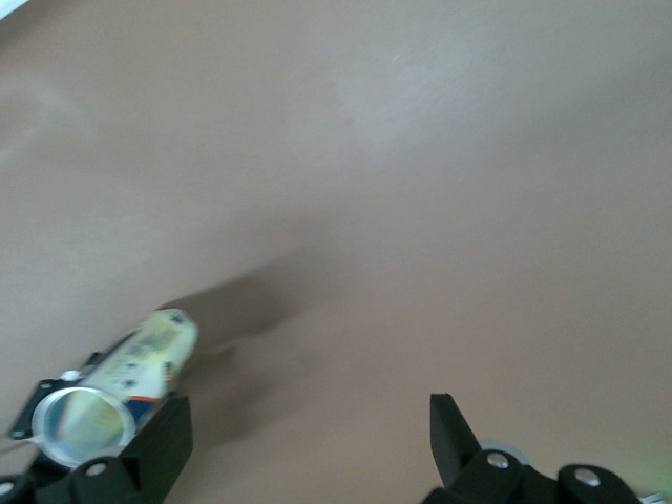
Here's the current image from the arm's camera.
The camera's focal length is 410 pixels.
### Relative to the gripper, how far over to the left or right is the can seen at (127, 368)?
left: 18 cm

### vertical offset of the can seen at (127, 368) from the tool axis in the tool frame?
down: 7 cm

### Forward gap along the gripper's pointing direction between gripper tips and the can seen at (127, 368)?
20 cm

